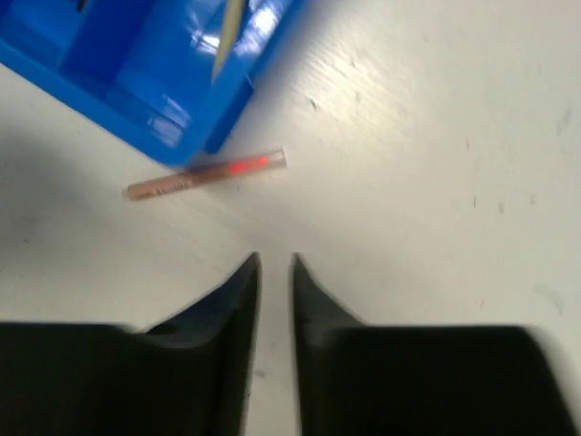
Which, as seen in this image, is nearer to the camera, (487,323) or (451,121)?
(451,121)

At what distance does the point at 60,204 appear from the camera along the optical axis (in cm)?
27.7

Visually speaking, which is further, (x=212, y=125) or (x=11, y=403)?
(x=212, y=125)

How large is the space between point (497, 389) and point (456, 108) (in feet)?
0.844

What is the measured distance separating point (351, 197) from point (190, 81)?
0.137 meters

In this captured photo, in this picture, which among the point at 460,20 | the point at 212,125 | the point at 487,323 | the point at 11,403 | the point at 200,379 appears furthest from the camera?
the point at 487,323

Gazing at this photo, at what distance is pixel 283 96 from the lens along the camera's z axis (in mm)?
256

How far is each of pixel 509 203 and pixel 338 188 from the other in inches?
4.78

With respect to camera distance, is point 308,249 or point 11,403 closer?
point 11,403

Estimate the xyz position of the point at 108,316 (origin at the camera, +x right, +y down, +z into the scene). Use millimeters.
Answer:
(-144, 78, 293)

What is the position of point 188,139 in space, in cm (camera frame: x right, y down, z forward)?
(-5.0, -3.9, 18.3)

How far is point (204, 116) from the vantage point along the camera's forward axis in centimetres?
18.1

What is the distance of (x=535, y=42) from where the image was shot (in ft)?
0.795

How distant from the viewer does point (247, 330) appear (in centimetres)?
11.4

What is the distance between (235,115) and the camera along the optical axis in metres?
0.251

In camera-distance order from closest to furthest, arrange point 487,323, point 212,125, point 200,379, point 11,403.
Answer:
1. point 11,403
2. point 200,379
3. point 212,125
4. point 487,323

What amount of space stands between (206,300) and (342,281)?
0.636ft

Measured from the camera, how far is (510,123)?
0.829 ft

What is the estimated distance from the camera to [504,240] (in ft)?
0.878

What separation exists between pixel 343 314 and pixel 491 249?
0.223 m

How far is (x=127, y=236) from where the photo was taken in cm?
28.0

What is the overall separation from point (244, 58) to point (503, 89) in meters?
0.180

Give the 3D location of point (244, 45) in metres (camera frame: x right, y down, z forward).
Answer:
(-0.022, -0.081, 0.175)
